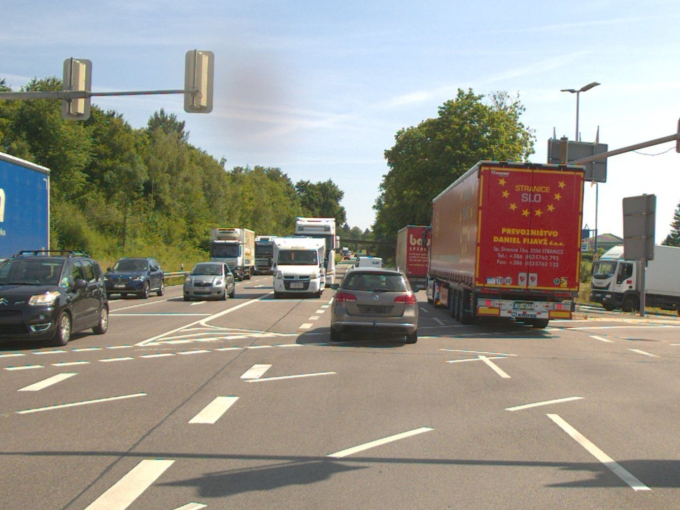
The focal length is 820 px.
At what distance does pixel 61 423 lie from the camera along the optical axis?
25.9 ft

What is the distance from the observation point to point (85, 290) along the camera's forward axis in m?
16.5

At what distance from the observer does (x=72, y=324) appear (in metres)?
15.7

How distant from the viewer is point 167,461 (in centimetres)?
637

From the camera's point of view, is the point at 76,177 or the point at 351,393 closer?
the point at 351,393

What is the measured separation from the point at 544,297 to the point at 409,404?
483 inches

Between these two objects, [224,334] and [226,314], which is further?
[226,314]

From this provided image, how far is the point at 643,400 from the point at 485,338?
8558 millimetres

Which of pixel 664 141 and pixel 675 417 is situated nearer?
pixel 675 417

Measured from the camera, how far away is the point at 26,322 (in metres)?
15.4

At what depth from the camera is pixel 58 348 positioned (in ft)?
48.6

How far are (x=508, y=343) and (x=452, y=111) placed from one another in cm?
6406

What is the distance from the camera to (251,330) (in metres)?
18.2

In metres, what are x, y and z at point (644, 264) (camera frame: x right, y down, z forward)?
(13.47, 0.40, 35.41)

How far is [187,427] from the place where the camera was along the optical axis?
25.4 feet

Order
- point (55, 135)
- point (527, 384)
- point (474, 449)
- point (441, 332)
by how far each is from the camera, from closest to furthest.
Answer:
point (474, 449)
point (527, 384)
point (441, 332)
point (55, 135)

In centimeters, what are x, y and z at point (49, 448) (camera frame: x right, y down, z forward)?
(-237, 151, 686)

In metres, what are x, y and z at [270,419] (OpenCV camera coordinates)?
(-0.68, 1.55, 8.11)

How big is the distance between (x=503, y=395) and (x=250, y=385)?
3.13m

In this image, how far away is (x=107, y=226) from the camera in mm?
75997

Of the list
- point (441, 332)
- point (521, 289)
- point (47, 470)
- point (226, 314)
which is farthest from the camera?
point (226, 314)

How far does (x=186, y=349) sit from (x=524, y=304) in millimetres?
8832

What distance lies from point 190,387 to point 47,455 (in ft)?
11.3
